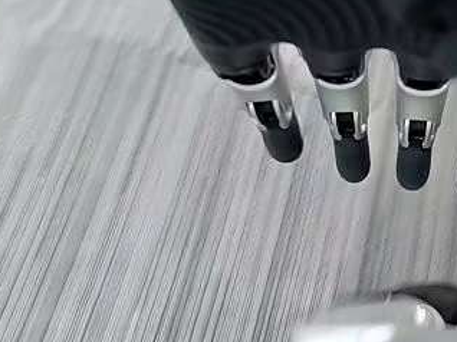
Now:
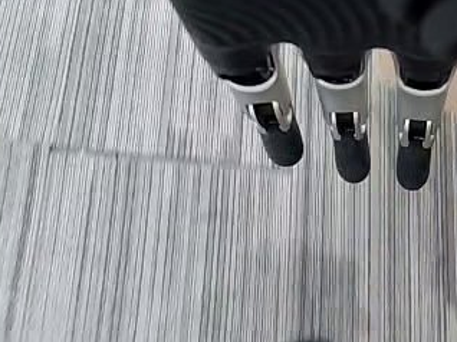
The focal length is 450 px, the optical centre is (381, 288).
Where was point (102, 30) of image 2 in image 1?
out of view
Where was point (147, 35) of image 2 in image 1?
out of view
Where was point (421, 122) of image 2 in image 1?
on the gripper
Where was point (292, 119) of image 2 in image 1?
on the gripper
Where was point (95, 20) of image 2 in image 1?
out of view
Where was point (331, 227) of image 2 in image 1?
hidden
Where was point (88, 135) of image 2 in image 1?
hidden
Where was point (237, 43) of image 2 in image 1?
on the gripper
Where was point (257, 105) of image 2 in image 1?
on the gripper
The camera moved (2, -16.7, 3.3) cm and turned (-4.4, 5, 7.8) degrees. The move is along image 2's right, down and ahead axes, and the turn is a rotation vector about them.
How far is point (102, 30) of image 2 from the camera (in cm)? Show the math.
In image 1: out of view, so can't triangulate
Depth ~ 64.7 cm
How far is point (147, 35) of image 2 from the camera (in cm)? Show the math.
In image 1: out of view, so can't triangulate
Depth ~ 66.0 cm
